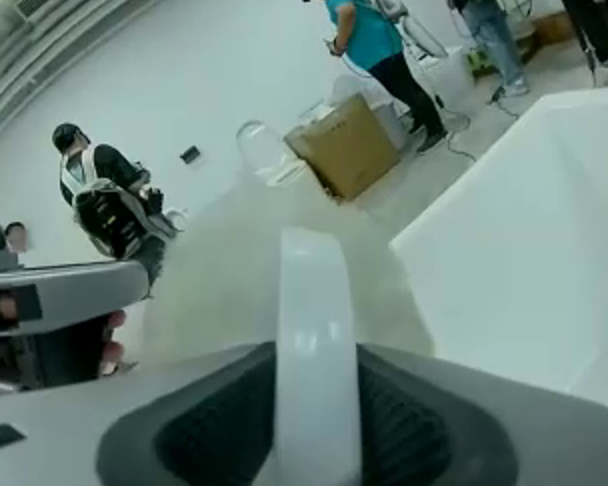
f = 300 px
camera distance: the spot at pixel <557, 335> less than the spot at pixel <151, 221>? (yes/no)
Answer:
Yes.
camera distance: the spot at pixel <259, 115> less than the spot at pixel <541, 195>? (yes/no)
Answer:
No.
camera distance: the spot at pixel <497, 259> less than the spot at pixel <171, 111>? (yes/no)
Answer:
Yes.
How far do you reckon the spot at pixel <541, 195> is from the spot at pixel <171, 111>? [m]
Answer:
2.64m.
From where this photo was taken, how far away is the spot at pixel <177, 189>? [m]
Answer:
2.48m.
